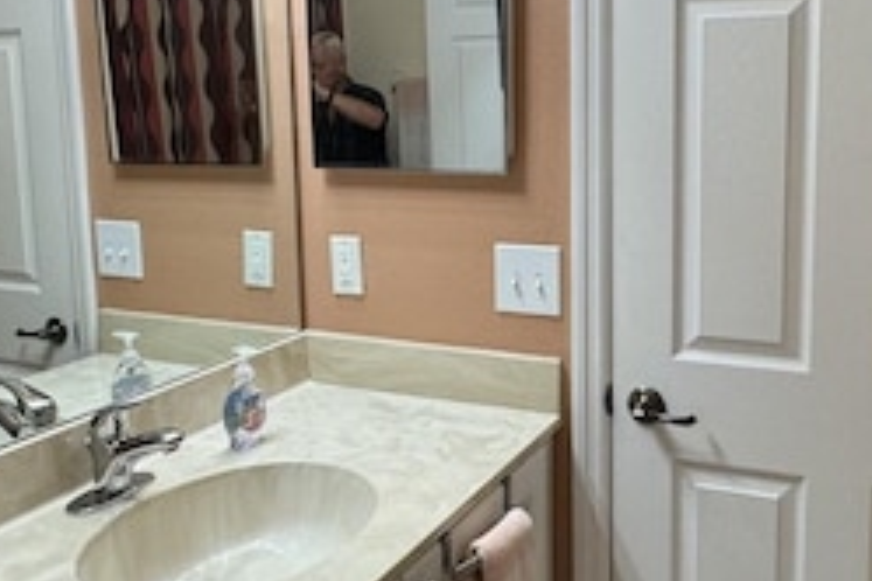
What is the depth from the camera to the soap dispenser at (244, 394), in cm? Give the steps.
Opposite edges: (247, 350), (242, 451)
Physical span parallel to the image plane ~ 17.1 cm
Apparent span = sqrt((247 - 242)**2 + (451 - 350)**2) = 101 px
Focal length ~ 930 px
Distance = focal length * physical span / apparent span = 930 * 17.1 / 101 = 157.5 cm
